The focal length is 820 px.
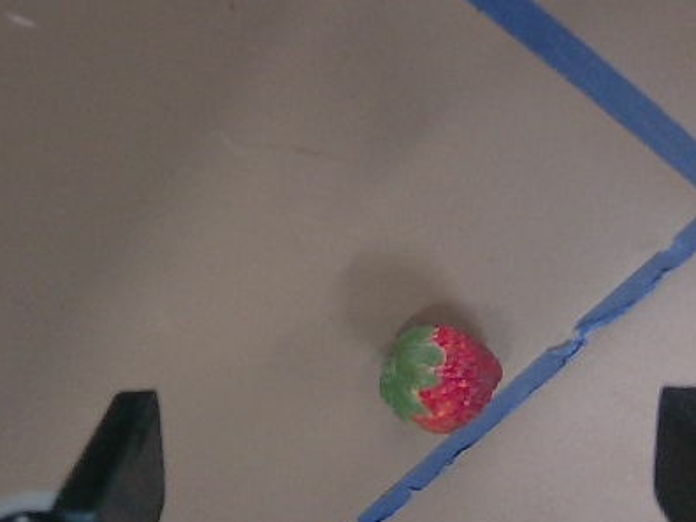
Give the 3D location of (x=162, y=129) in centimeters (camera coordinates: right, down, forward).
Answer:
(-4.8, -3.4, 21.3)

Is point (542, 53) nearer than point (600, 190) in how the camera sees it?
Yes

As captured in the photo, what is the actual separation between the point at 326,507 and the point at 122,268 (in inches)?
4.75

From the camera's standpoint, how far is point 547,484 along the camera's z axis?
0.302m

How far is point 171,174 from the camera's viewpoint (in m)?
0.220

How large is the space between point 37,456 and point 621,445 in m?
0.199

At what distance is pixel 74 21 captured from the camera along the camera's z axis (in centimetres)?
19.5

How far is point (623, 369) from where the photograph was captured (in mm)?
274

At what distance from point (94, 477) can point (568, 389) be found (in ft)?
0.637

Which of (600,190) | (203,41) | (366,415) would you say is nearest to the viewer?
(203,41)

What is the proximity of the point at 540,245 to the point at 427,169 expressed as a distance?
0.044 metres

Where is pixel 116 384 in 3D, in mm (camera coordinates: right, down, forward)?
(-72, 38, 259)

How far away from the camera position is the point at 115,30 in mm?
197

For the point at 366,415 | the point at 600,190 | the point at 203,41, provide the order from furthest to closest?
the point at 366,415
the point at 600,190
the point at 203,41

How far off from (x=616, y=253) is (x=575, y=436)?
7.6 centimetres

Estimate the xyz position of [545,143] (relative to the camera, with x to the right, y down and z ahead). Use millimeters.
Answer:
(54, -32, 224)

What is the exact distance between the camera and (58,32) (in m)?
0.196

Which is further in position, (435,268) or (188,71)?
(435,268)

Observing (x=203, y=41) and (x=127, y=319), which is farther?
(x=127, y=319)

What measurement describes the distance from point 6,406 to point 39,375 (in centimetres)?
1.8

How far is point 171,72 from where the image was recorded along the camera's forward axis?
0.671 feet

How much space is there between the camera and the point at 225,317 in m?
0.248

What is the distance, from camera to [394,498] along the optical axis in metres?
0.299
